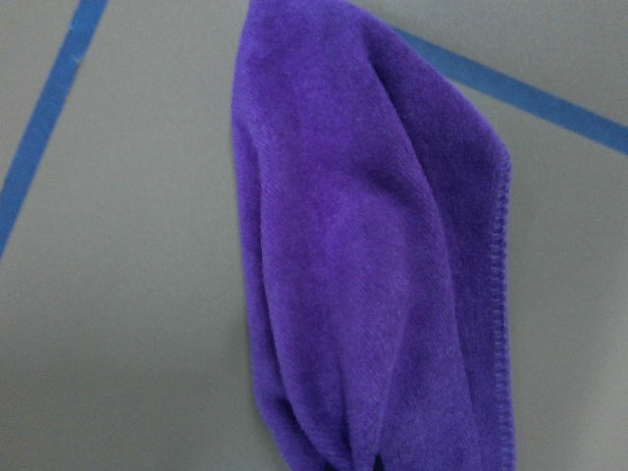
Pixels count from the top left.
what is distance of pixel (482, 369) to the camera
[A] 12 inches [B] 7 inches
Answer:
[B]
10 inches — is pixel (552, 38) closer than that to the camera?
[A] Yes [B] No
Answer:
[A]
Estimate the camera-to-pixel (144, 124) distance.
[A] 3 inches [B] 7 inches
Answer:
[B]
